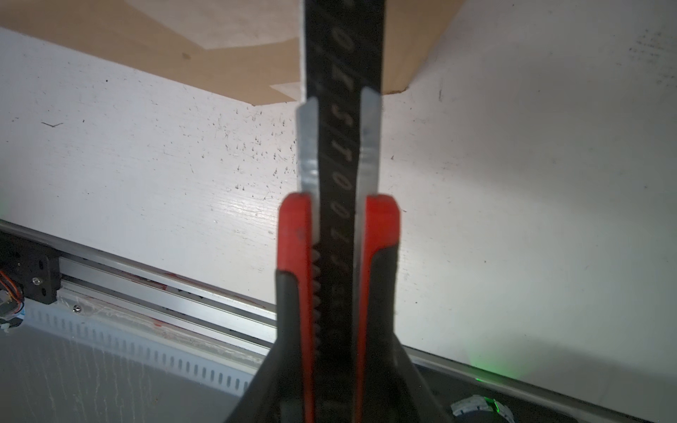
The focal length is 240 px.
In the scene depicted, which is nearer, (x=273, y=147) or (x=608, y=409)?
(x=273, y=147)

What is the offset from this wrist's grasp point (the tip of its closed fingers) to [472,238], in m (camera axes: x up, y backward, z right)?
(0.024, -0.123, 0.124)

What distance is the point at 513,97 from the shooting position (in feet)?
0.61

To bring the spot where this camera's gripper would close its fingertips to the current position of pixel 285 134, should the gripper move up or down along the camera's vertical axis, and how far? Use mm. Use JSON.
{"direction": "up", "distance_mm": 114}

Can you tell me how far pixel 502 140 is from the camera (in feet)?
0.64

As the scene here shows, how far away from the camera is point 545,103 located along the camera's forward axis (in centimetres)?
18.5

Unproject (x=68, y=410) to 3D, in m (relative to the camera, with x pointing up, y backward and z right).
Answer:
(-0.280, -0.350, -0.399)

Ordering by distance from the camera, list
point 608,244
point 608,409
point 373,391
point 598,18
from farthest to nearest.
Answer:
point 608,409 > point 608,244 > point 598,18 > point 373,391

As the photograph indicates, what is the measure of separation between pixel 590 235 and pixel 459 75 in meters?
0.17

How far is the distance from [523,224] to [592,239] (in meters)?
0.06

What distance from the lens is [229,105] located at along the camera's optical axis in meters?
0.22

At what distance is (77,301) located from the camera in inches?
11.65

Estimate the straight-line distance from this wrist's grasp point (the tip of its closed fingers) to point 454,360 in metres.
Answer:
0.22

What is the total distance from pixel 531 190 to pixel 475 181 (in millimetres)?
46

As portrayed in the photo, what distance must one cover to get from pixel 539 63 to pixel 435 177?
10.7cm

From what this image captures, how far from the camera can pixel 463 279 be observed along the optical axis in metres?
0.23

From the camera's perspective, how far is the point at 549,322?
0.744 ft

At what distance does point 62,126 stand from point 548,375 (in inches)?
21.75

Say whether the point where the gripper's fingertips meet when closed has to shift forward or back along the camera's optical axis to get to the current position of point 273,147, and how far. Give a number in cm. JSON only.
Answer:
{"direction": "forward", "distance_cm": 12.7}

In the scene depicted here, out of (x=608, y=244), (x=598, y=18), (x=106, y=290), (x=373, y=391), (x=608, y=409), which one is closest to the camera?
(x=373, y=391)

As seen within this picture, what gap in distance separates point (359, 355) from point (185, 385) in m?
0.37

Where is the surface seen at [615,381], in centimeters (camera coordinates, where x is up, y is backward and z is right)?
(-16.0, -23.2, 27.3)

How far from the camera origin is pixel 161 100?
0.734ft

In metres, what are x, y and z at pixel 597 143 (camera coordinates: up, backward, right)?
(0.048, -0.187, 0.205)

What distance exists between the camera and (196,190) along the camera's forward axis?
0.793 feet

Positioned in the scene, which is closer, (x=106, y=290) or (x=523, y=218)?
(x=523, y=218)
